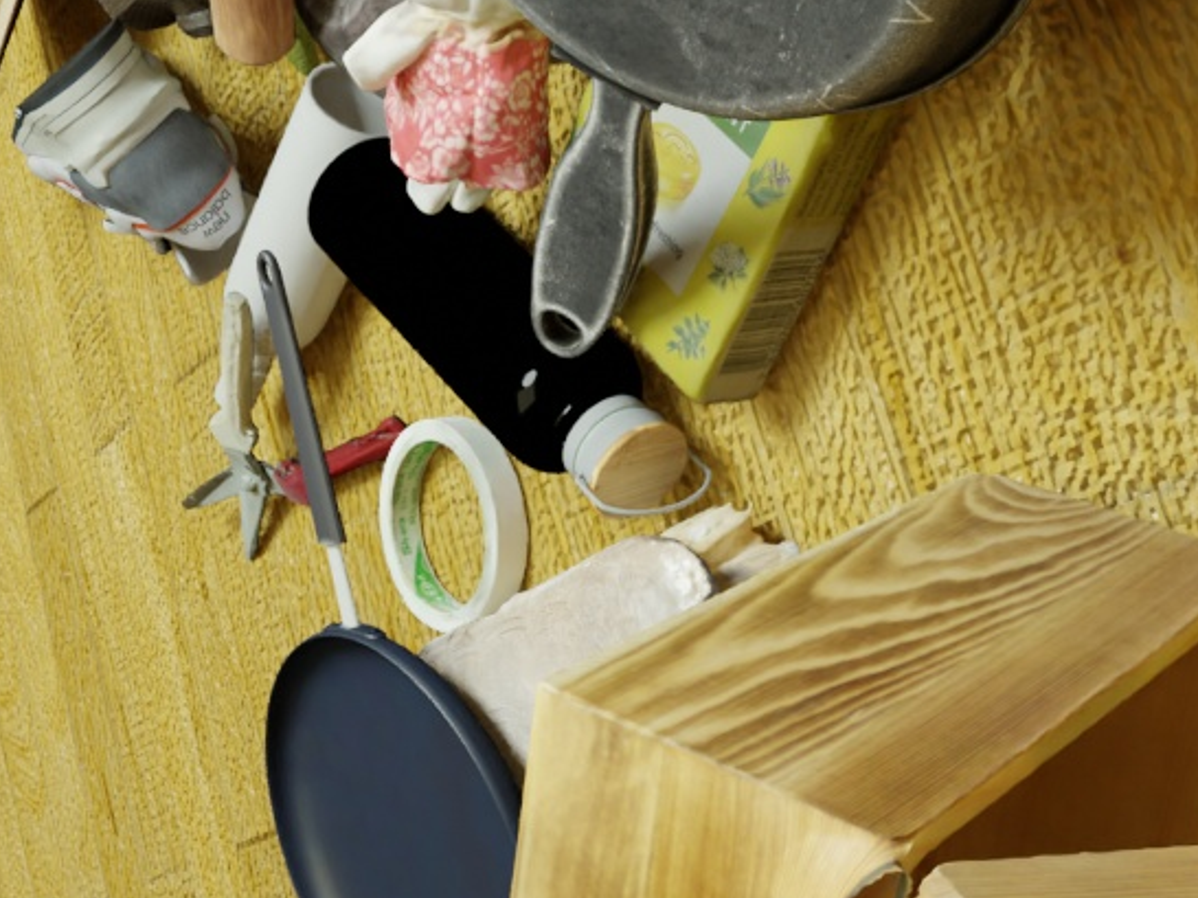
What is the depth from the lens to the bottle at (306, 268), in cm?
94.2
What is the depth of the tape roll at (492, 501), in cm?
88.3
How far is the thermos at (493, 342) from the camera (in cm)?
80.0
